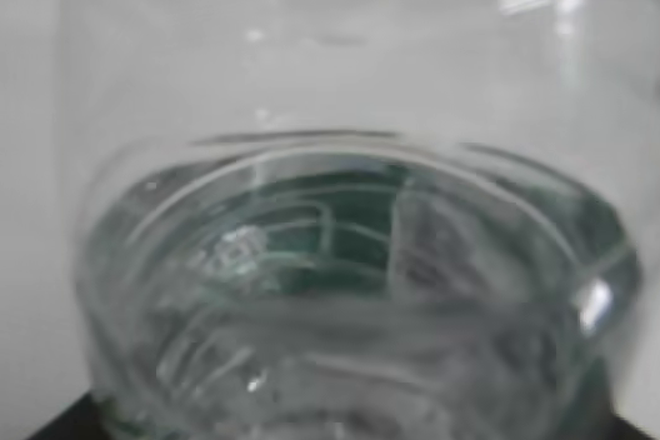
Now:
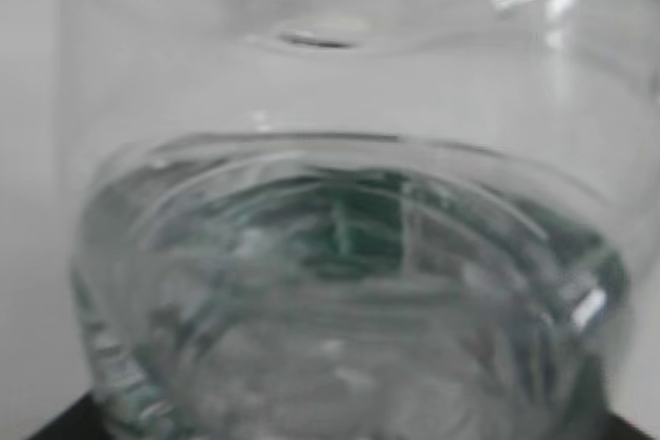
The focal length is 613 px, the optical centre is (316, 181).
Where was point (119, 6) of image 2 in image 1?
[114, 12]
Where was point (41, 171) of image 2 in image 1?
[39, 178]
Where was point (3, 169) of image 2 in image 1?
[1, 177]
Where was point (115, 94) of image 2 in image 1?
[112, 99]
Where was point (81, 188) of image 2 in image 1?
[79, 194]
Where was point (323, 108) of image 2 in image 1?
[319, 108]
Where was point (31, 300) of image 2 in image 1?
[31, 307]
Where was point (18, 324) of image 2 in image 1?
[18, 331]
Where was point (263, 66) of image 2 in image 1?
[258, 68]
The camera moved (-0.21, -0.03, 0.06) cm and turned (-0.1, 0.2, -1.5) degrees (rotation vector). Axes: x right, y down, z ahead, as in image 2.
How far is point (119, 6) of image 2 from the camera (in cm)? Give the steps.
Match in image 1: (114, 12)
Lens distortion: small
Corrected for the turn = (114, 12) rotated by (0.1, -0.2, 1.5) degrees = (116, 5)
Parallax in x = 116 − 119 = -3 px, too small to triangulate
Depth by eye ≈ 41.8 cm
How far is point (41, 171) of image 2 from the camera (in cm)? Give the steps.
Match in image 1: (39, 178)
Lens distortion: small
Corrected for the turn = (39, 178) rotated by (0.1, -0.2, 1.5) degrees = (37, 170)
Parallax in x = 37 − 41 = -4 px, too small to triangulate
Depth by eye ≈ 24.4 cm
